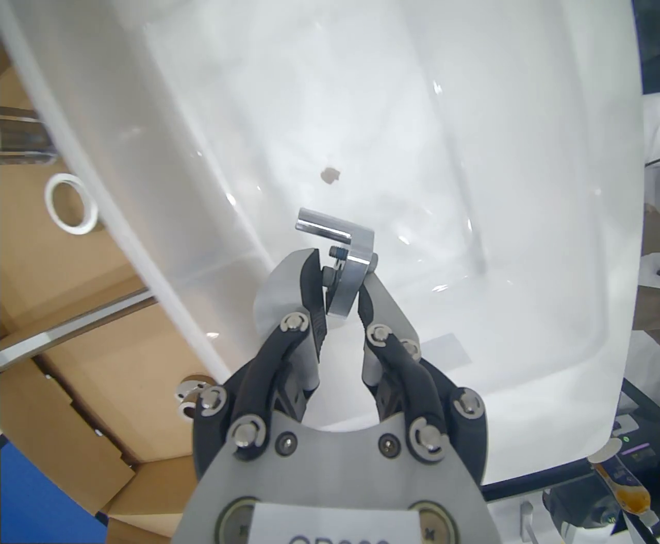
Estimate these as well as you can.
Operator: Tell me the distance from the viewpoint to the white bin seen at (464, 129). Reply in plain English.
Robot: The camera is separated from the white bin seen at (464, 129) by 16.5 centimetres.
Operator: How far into the scene is pixel (538, 39), counting from the camera? Reply in plain English.
Robot: Relative to the camera, pixel (538, 39) sits at a depth of 14.3 centimetres.
Operator: Tell me how far into the scene pixel (172, 285) sits, measured from the camera. Reply in plain English.
Robot: The picture puts pixel (172, 285) at a depth of 11.6 centimetres.
Operator: Depth estimate for pixel (219, 329), please. Reply in plain English.
Robot: The camera sees pixel (219, 329) at a depth of 13.7 centimetres.
Operator: Based on this photo, what's the distance between pixel (538, 39) and the white bin seen at (464, 129)? Reply in plain English.
Robot: The distance of pixel (538, 39) from the white bin seen at (464, 129) is about 7.5 centimetres.
Operator: quick q: pixel (572, 438) under 20 centimetres from the cam? Answer yes or no.
Robot: No.
